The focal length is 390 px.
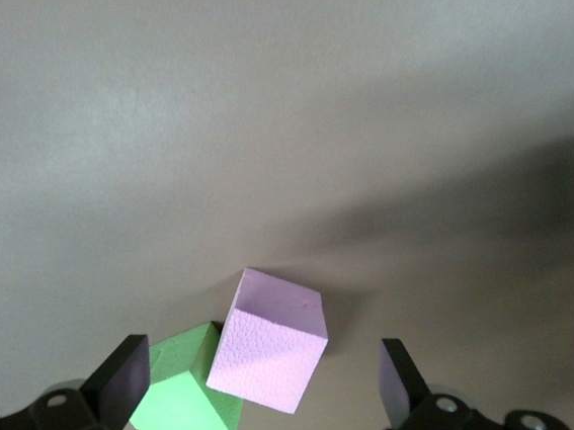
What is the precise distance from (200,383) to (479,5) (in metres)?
0.298

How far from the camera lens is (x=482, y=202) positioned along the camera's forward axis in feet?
0.900

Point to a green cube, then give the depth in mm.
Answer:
(187,395), 254 mm

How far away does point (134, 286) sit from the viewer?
302 mm

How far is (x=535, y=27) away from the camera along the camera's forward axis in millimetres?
242

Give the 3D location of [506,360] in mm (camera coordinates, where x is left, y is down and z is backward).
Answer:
(-174, 116, -308)

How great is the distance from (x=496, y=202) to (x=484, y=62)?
0.096 m

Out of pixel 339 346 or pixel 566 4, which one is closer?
pixel 566 4

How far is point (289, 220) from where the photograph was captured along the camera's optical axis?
283mm

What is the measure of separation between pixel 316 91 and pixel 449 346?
22.0 centimetres

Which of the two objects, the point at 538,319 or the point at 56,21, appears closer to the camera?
the point at 56,21

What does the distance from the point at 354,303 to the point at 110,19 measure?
0.848 ft

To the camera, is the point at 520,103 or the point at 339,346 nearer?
the point at 520,103

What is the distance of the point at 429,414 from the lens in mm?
102

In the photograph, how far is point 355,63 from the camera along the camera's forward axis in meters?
0.252

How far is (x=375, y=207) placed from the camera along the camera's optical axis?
0.278 meters

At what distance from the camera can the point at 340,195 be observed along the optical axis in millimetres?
277

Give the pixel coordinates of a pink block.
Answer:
(268, 343)

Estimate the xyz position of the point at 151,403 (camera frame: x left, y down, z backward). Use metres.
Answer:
(0.089, 0.124, -0.258)
